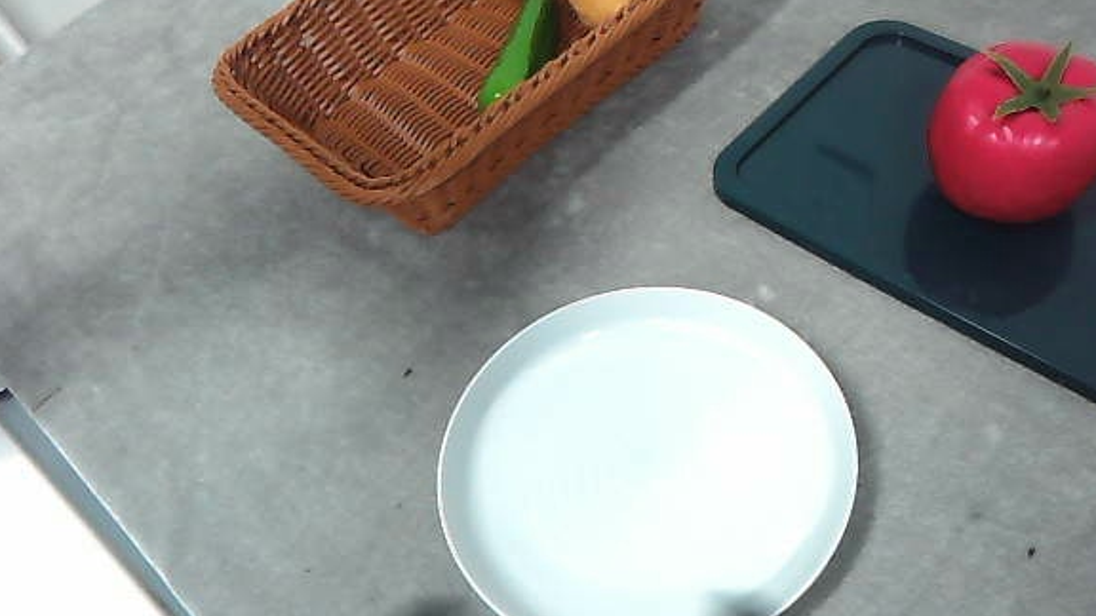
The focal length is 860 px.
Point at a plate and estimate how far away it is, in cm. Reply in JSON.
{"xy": [647, 468], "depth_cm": 39.2}
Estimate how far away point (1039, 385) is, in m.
0.382
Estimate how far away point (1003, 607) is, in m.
0.337
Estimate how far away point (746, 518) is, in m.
0.370
